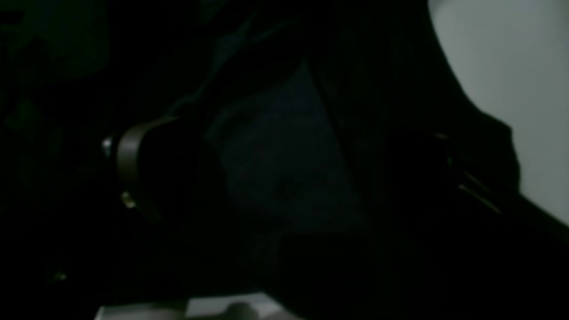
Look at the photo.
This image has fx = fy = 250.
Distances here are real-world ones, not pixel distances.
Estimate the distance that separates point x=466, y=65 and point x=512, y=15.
2.2 in
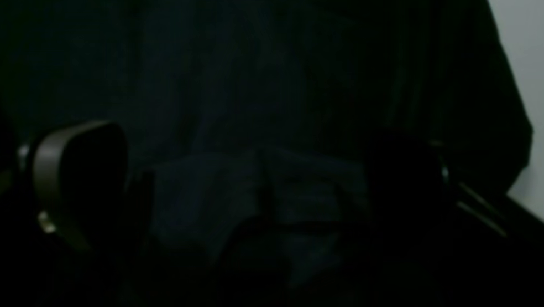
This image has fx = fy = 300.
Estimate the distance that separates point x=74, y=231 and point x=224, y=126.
4.4 in
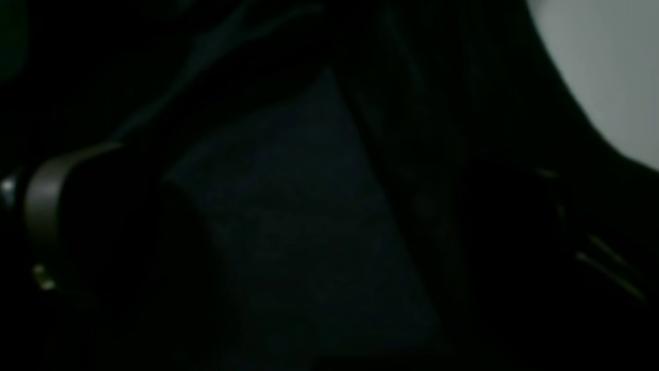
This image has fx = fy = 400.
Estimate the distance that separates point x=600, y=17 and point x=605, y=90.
1.1 in
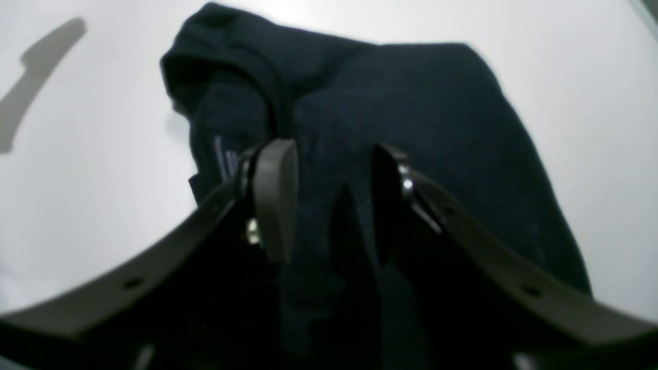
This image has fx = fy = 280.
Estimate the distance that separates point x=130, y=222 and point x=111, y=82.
3.6 in
